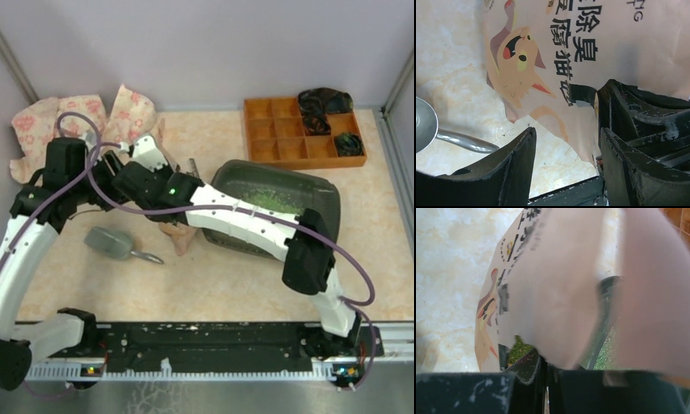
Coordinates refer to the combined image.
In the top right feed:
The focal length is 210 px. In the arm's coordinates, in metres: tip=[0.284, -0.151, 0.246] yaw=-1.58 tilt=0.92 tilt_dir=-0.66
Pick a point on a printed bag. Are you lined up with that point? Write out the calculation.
Printed bag: pixel (611, 44)
Going straight down, the gripper lands at: (476, 96)
Offset right in the image ~ 0.045 m
Offset up in the image ~ 0.064 m
Image right, in the arm's axes = (cos(yaw), sin(yaw)) = (cos(-1.58), sin(-1.58)) = (-0.009, -1.000)
Image up, in the arm's axes = (-sin(yaw), cos(yaw)) = (1.000, -0.009)
Move = offset right * image right + offset up * image up = 0.045 * (-0.009, -1.000) + 0.064 * (1.000, -0.009) = (0.064, -0.046) m
New position = tip + move = (0.284, -0.151) + (0.064, -0.046) = (0.348, -0.197) m
Distance to move = sqrt(0.064**2 + (-0.046)**2) = 0.079 m
Lined up (within 0.02 m)? 0.079 >= 0.02, so no
